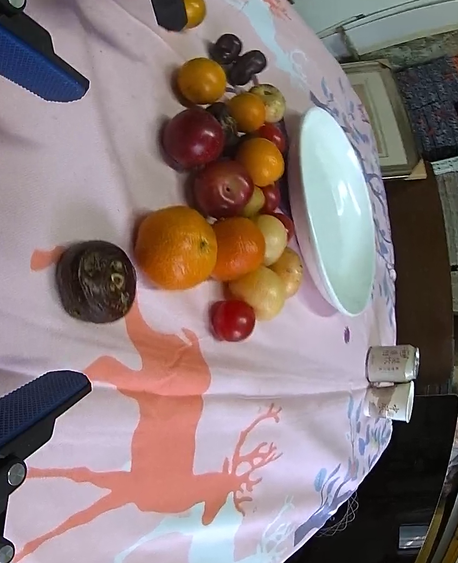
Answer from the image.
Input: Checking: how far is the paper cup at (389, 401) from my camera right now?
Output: 50.0 cm
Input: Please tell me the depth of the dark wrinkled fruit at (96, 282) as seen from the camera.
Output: 14.2 cm
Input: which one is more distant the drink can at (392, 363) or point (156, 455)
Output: The drink can at (392, 363)
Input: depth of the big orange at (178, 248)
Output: 16.7 cm
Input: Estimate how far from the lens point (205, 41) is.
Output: 25.5 cm
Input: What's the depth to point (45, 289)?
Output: 13.7 cm
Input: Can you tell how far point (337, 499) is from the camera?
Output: 40.9 cm
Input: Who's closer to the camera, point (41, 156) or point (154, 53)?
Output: Point (41, 156)
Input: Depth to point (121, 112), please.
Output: 17.8 cm
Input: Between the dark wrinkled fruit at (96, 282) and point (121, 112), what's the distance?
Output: 11.1 cm
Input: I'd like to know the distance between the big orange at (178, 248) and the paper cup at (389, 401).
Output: 50.5 cm
